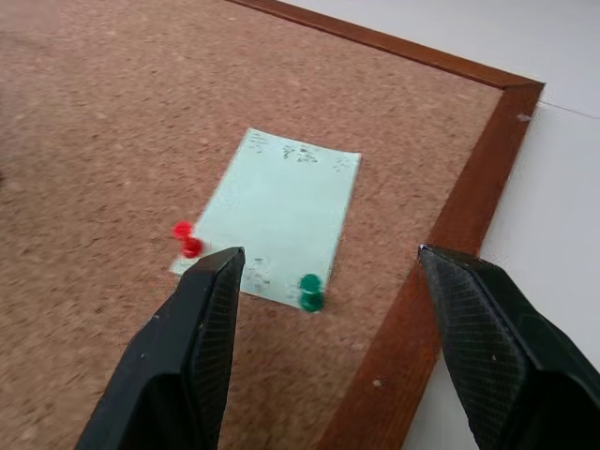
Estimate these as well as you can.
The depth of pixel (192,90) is 186 millimeters.
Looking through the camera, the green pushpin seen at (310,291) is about 113 millimeters away.
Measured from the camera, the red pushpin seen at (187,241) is 122 millimeters away.
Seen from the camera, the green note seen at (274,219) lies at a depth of 136 millimeters.
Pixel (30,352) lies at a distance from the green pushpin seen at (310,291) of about 82 millimeters.
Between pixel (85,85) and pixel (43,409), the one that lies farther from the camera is pixel (85,85).
